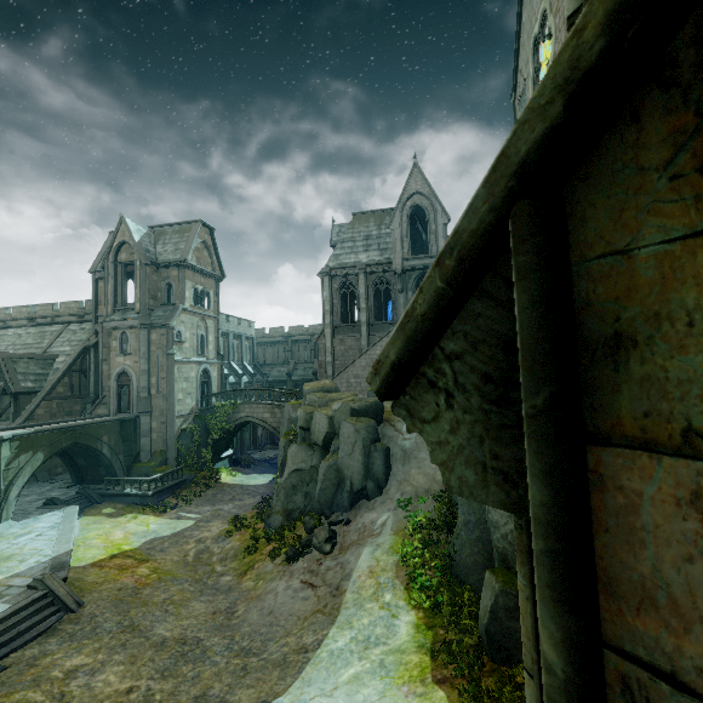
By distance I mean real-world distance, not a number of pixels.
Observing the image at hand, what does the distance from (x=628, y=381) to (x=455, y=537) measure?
15.5 m

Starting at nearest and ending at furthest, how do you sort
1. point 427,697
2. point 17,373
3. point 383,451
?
point 427,697
point 383,451
point 17,373

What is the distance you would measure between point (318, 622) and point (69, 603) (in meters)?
9.31

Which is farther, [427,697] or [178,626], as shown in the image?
[178,626]

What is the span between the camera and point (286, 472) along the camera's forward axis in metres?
22.7

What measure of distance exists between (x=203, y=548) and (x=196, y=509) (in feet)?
20.4

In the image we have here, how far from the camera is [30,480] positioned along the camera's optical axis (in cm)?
3054

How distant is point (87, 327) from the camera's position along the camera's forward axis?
3754 centimetres

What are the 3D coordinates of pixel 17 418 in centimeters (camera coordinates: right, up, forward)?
(-2604, -522, 3040)

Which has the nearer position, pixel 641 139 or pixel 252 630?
pixel 641 139

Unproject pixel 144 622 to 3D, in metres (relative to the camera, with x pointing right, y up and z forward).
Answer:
(-7.31, -9.56, 13.89)

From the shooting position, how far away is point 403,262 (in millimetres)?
33925

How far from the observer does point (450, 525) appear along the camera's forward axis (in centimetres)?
1556

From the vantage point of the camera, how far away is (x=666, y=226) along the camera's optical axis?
58 cm

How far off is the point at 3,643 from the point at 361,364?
24914 millimetres

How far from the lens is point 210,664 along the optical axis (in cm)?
1209

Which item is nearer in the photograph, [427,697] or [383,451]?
[427,697]

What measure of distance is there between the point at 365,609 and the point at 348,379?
68.0 ft

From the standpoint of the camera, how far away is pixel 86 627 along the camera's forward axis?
13.6 m

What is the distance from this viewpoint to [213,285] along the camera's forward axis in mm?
38933

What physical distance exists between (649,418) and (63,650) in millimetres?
17941

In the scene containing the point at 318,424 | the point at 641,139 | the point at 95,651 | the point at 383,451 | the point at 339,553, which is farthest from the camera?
the point at 318,424

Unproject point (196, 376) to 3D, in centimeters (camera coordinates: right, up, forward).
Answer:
(-1397, -221, 3511)
